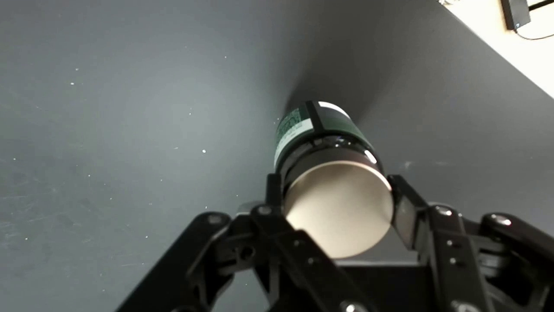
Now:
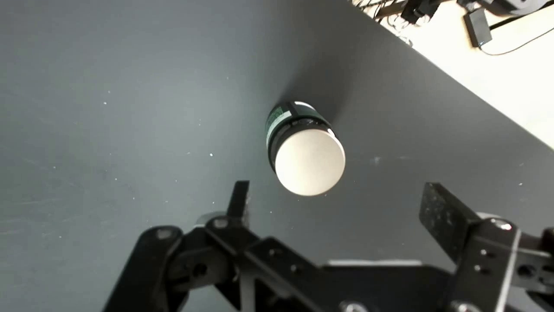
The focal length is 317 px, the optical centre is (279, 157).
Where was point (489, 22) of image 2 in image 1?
[528, 2]
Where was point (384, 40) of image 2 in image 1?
[429, 13]
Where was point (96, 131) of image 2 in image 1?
[63, 118]
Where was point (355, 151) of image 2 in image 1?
[383, 153]
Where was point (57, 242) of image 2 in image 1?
[24, 244]
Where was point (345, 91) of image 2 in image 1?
[374, 78]
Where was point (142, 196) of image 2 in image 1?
[121, 197]
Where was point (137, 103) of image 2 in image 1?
[112, 85]
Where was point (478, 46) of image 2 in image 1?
[514, 28]
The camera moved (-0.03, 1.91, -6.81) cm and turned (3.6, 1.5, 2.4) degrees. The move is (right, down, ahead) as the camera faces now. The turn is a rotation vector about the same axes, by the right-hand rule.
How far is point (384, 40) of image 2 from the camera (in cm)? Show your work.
Match in image 1: (429, 13)
Lens distortion: small
Corrected for the turn = (429, 13) rotated by (-3.6, -1.5, -2.4) degrees = (410, 32)
Parallax in x = 410 − 384 = 26 px
Pixels from centre = 410 − 279 = 131 px
Depth = (focal length × move right − pixels from centre × move ahead) ÷ parallax = (317 × (-0.03) − 131 × (-6.81)) ÷ 26 = (-9.51 − (-892.11)) ÷ 26 = 882.6 ÷ 26 = 33.9 cm
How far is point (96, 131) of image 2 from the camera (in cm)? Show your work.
Match in image 1: (63, 118)
Lens distortion: small
Corrected for the turn = (63, 118) rotated by (-3.6, -1.5, -2.4) degrees = (51, 147)
Parallax in x = 51 − 96 = -45 px
Pixels from centre = 51 − 279 = -228 px
Depth = (focal length × move right − pixels from centre × move ahead) ÷ parallax = (317 × (-0.03) − (-228) × (-6.81)) ÷ (-45) = (-9.51 − 1552.68) ÷ (-45) = -1562.19 ÷ (-45) = 34.7 cm
